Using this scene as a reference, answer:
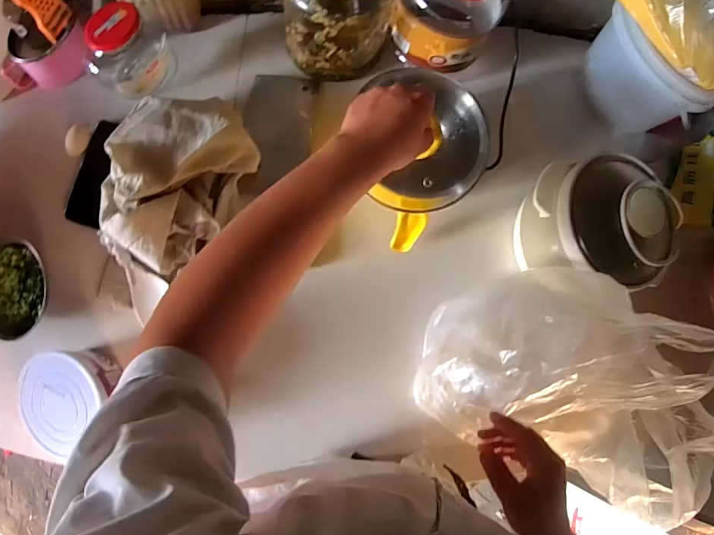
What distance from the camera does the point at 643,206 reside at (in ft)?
1.56

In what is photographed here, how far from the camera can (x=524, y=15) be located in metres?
0.64

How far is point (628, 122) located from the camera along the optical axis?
635 mm

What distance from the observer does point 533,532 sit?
352 mm

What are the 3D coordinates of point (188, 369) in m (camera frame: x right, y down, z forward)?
(-0.102, 0.063, 0.264)

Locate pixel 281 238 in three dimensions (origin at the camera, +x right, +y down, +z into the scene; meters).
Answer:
(-0.054, -0.020, 0.325)

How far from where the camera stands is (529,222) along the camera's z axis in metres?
0.57

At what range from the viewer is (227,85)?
65.2cm

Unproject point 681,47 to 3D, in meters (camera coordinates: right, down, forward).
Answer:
(0.432, -0.279, 0.449)

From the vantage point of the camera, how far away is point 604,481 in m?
0.45

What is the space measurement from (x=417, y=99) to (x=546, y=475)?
0.35 m

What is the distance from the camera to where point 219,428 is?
251 millimetres

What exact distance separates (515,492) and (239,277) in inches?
11.51

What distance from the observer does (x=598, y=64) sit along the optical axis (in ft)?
2.05
